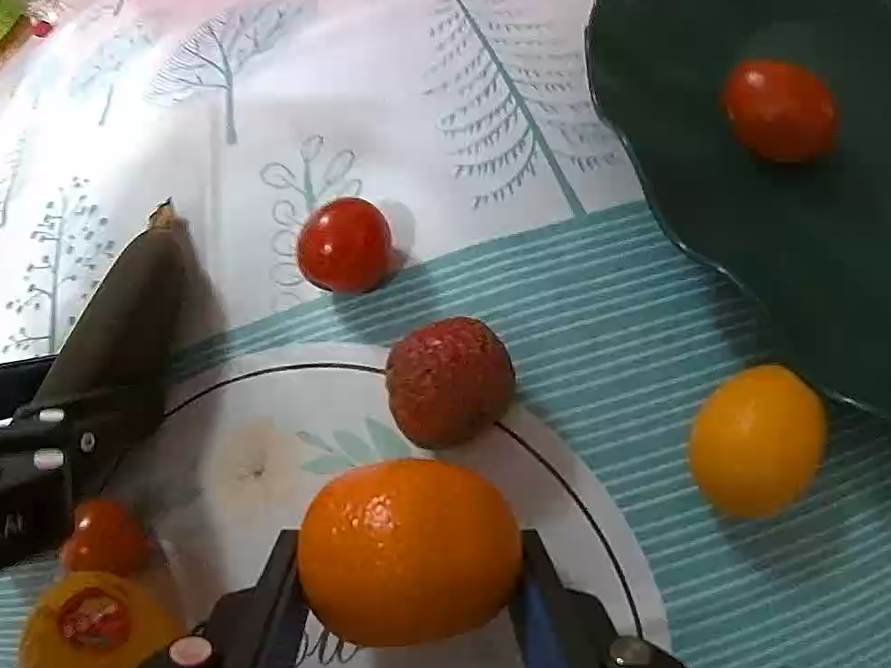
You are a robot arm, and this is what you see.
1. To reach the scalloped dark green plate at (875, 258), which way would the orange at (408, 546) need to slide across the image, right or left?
Right.
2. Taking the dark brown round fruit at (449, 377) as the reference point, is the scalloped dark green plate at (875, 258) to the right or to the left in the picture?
Right.
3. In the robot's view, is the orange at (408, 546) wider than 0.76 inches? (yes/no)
Yes.
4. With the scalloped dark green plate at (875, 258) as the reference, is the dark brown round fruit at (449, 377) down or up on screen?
Down.
